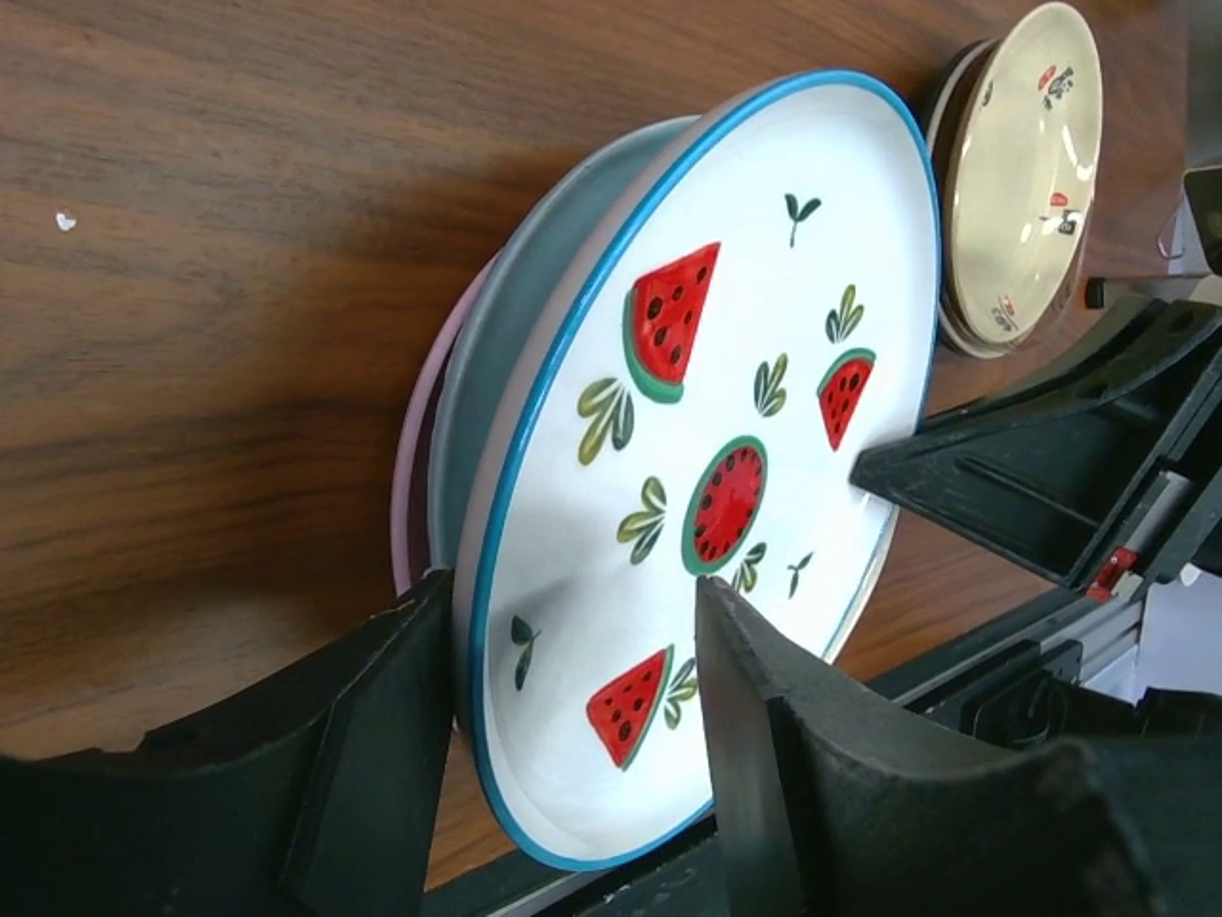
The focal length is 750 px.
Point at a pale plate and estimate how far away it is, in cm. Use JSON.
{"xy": [587, 488], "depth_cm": 15.9}
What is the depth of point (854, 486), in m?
0.27
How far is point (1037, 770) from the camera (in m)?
0.04
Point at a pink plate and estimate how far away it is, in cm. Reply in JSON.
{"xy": [409, 526], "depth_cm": 18.9}
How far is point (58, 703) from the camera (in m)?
0.16
